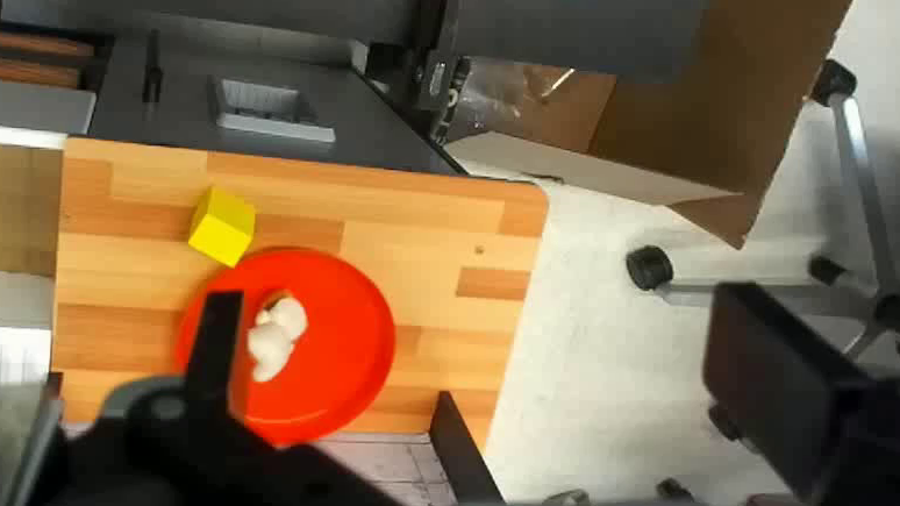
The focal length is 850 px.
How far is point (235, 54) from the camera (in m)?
1.224
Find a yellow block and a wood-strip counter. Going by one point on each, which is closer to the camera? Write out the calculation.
Yellow block: at (221, 227), depth ≈ 63.5 cm
Wood-strip counter: at (394, 223), depth ≈ 70.3 cm
Compare the depths: 63.5 < 70.3
Closer: yellow block
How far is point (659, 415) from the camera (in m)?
1.589
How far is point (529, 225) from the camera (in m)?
0.728
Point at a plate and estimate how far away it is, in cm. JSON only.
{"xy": [344, 357], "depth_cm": 73.4}
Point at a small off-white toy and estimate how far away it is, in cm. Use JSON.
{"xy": [271, 350], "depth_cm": 67.9}
